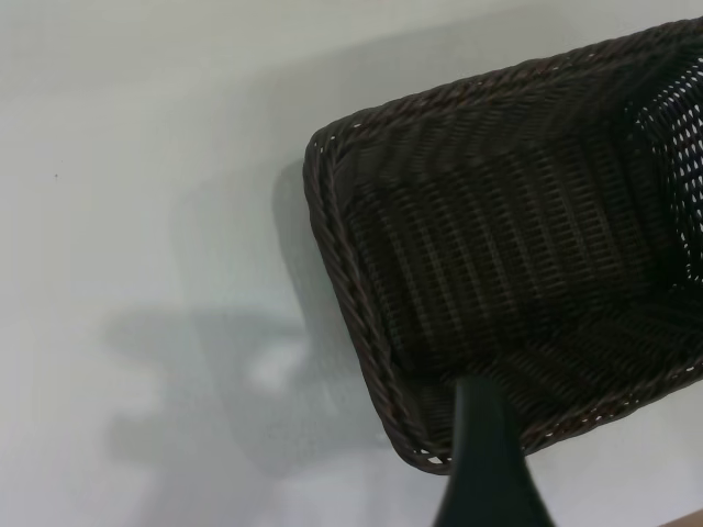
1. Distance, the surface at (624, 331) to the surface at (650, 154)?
0.136 metres.
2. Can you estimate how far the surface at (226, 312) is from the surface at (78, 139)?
0.143 metres.
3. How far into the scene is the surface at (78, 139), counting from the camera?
0.427 metres.
